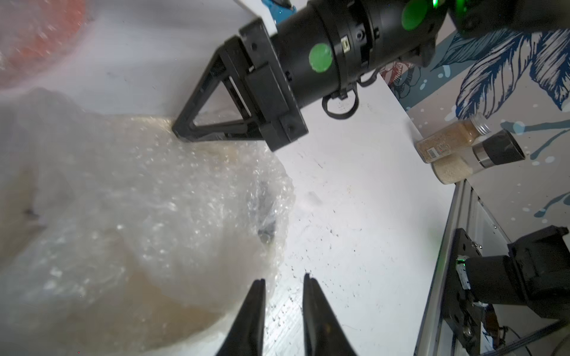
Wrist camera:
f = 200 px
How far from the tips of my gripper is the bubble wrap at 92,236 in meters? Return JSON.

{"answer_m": 0.124}

